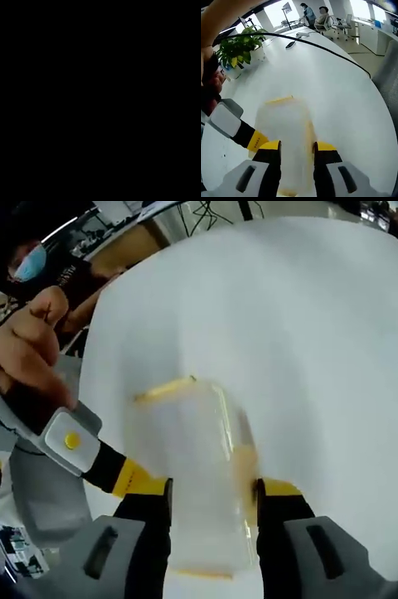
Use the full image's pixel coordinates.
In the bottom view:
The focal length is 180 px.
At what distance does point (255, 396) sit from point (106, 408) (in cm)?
24.3

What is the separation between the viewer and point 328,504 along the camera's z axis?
0.13m

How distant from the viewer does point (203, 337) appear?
0.23 m

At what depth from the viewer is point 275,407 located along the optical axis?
0.18 metres

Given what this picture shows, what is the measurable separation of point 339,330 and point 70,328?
0.86m

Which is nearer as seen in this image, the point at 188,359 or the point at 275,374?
the point at 275,374

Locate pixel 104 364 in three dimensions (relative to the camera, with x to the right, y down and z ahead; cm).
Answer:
(-19.1, -7.2, 31.0)

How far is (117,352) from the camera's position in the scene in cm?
30.0

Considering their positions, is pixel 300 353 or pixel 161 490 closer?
pixel 161 490

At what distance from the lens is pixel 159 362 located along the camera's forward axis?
0.25m

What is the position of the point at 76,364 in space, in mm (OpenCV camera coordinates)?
(-311, -91, 360)

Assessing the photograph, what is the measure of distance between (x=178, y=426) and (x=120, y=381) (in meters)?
0.14

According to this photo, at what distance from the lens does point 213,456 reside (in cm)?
19.1

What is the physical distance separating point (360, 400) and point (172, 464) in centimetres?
24.3

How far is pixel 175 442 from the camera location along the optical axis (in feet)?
0.70

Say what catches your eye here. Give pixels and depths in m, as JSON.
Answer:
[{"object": "container", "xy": [196, 475], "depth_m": 0.194}]

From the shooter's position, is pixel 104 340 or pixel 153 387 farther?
pixel 104 340

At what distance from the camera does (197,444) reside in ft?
0.66
